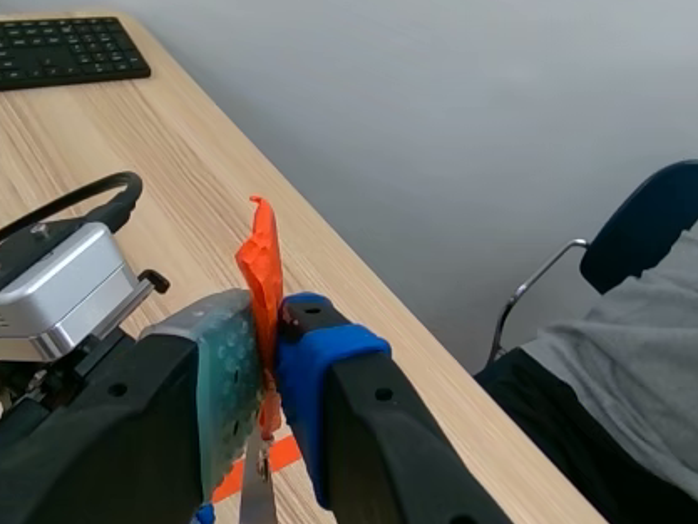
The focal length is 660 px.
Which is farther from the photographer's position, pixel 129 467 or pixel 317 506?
pixel 317 506

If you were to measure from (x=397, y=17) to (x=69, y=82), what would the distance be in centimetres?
39.9

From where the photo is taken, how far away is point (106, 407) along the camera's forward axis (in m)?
0.081

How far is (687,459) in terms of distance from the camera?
675 mm

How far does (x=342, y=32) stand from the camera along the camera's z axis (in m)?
0.854

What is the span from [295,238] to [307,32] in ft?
1.140

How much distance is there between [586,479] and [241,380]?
2.284ft

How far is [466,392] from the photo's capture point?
1.832 ft

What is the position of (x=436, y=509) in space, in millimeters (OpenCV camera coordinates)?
(9, 26, 67)

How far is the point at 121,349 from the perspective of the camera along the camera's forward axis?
26.0 centimetres

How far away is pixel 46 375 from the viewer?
0.249 meters

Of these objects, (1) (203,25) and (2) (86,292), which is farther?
(1) (203,25)

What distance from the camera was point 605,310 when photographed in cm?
79.5

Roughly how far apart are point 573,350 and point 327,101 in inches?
18.20

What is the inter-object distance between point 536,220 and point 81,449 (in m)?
0.992

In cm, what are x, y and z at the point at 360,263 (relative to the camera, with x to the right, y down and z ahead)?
(1.1, 0.2, 64.1)

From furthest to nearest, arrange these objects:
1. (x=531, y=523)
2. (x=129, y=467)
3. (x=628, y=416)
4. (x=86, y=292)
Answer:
1. (x=628, y=416)
2. (x=531, y=523)
3. (x=86, y=292)
4. (x=129, y=467)

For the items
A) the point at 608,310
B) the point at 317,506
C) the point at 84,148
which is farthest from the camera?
the point at 608,310

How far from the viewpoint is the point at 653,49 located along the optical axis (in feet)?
2.707

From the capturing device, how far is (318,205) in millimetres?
1034

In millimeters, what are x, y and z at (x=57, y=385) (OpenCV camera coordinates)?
(-114, 48, 250)

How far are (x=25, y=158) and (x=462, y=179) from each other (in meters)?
0.595

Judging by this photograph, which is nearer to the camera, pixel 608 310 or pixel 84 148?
pixel 84 148
